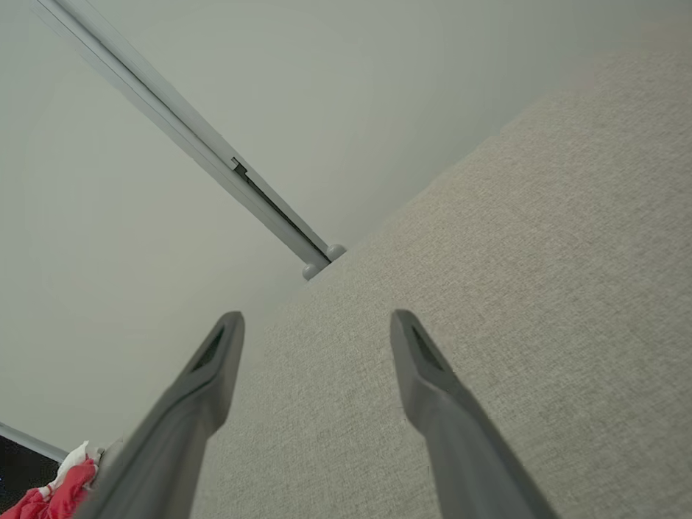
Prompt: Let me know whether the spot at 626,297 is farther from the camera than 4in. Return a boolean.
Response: True

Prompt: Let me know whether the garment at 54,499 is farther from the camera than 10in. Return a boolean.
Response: True

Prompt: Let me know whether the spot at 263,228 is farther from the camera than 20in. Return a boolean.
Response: True

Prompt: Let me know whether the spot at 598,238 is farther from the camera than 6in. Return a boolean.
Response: True

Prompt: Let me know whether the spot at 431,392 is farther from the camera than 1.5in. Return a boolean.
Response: True

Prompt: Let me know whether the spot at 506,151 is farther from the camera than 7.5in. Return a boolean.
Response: True

